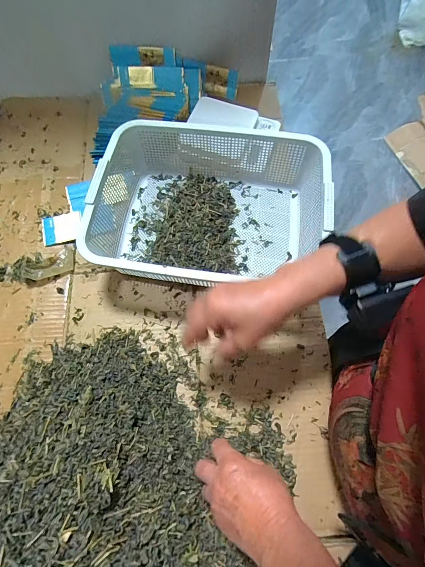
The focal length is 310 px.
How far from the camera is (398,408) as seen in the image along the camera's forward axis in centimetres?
22.7

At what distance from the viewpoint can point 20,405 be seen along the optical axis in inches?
17.47

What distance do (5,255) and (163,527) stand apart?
48.7 centimetres

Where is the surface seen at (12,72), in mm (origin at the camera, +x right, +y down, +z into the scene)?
(-417, -439, 642)

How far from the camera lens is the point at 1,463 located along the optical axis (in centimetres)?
37.7

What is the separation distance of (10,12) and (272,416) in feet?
2.69

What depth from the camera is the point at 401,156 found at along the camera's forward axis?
1617 millimetres

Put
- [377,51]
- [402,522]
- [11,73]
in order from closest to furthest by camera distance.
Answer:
[402,522] → [11,73] → [377,51]

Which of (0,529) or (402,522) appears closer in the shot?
(402,522)

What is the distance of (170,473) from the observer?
37.9 centimetres

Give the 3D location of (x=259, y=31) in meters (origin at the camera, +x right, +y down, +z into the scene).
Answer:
(0.138, -0.732, 0.899)

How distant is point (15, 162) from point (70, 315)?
348 mm

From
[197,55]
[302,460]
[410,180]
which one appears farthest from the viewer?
[410,180]

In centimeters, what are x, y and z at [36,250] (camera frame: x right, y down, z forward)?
(-30.9, -5.8, 54.2)

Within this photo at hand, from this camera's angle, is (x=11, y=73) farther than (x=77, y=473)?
Yes

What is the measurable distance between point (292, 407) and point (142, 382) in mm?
217

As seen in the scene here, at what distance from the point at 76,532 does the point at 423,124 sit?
2.17m

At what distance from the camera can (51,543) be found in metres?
0.28

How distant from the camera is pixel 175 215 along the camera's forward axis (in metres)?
0.53

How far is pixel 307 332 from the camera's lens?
48.1 centimetres

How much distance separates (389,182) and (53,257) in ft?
5.20

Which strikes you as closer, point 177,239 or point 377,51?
point 177,239

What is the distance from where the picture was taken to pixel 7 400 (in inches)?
17.92
